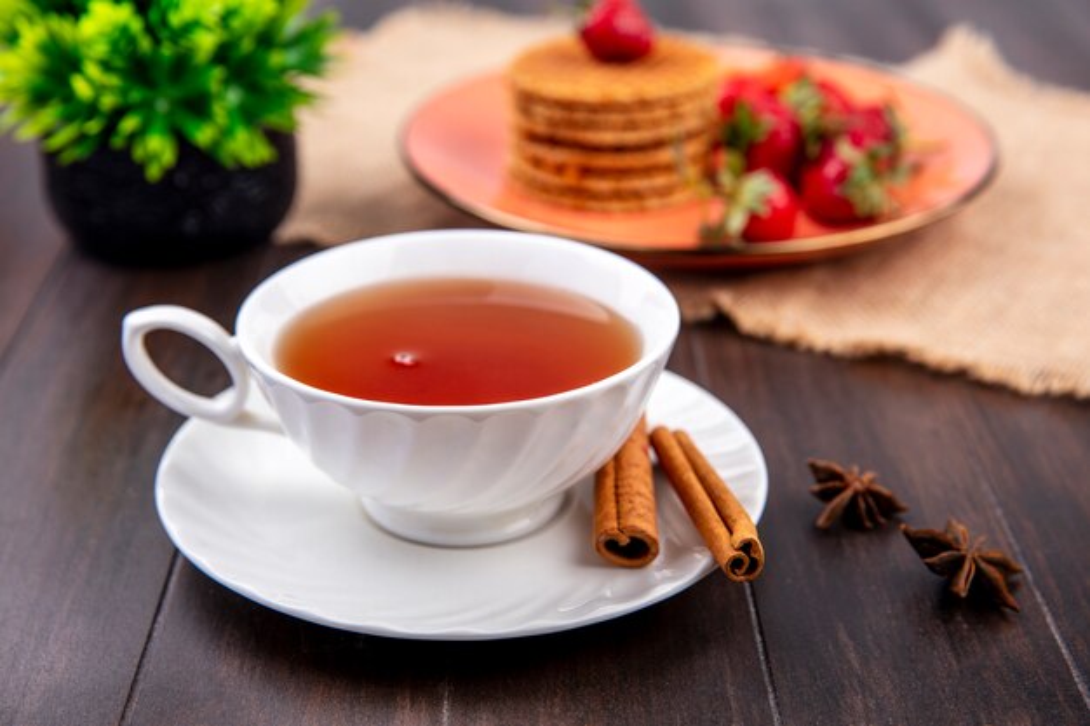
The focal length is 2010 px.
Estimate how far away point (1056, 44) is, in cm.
92.7
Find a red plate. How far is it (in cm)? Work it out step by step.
Pixel: (667, 234)
Edges: (417, 176), (991, 171)
Size in the image = √((991 − 417)² + (176 − 171)²) = 574 px
Physical size ≈ 20.4 cm
Depth = focal length × physical size ÷ size in the image = 2010 × 20.4 ÷ 574 = 71.4 cm
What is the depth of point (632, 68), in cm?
71.9
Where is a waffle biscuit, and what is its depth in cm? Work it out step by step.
Pixel: (613, 79)
Edges: (509, 73), (718, 72)
Size in the image = √((718 − 509)² + (73 − 72)²) = 209 px
Physical size ≈ 7.4 cm
Depth = focal length × physical size ÷ size in the image = 2010 × 7.4 ÷ 209 = 71.2 cm
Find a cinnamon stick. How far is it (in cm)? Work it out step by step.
Pixel: (711, 505)
Edges: (660, 427), (754, 577)
Size in the image = √((754 − 660)² + (577 − 427)²) = 177 px
Physical size ≈ 4.3 cm
Depth = focal length × physical size ÷ size in the image = 2010 × 4.3 ÷ 177 = 48.8 cm
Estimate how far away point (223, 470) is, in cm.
51.4
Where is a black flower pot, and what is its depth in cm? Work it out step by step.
Pixel: (169, 206)
Edges: (54, 209), (291, 199)
Size in the image = √((291 − 54)² + (209 − 199)²) = 237 px
Physical size ≈ 7.9 cm
Depth = focal length × physical size ÷ size in the image = 2010 × 7.9 ÷ 237 = 67.0 cm
